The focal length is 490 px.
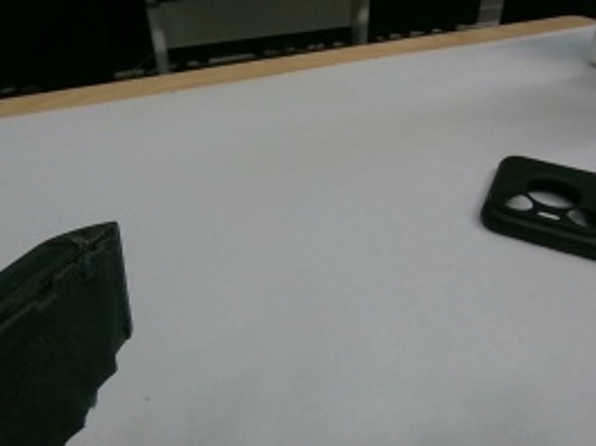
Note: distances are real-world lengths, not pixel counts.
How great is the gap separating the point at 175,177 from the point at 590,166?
0.266m

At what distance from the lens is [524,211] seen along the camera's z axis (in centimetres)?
25.4

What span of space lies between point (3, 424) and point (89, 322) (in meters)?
0.020

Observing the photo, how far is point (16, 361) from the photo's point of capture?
0.209 feet

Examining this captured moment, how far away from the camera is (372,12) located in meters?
2.354

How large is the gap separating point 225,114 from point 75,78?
1.517m

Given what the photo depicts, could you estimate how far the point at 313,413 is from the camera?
0.576ft

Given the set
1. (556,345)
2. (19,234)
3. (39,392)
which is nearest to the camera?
(39,392)

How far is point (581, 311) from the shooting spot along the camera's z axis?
0.210 metres

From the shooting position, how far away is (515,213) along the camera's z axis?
252mm

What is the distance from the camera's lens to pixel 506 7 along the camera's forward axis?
1484mm

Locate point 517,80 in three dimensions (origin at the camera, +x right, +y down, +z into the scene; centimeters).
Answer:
(19.8, -12.8, 43.0)

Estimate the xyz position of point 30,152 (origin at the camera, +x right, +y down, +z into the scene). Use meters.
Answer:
(-0.177, -0.047, 0.333)

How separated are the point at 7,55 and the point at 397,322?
1973mm

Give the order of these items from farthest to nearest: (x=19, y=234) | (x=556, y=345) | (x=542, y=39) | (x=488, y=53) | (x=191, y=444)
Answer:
(x=542, y=39) → (x=488, y=53) → (x=19, y=234) → (x=556, y=345) → (x=191, y=444)

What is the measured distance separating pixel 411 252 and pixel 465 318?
0.154ft

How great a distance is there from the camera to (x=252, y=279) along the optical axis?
0.232 m

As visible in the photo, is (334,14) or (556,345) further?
(334,14)

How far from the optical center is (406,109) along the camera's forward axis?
38.3 centimetres

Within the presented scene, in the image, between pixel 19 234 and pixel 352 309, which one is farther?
pixel 19 234

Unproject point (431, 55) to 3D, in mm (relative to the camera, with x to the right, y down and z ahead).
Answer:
(134, -168, 485)

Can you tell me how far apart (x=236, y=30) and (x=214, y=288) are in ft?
5.499

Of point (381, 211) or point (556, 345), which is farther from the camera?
point (381, 211)
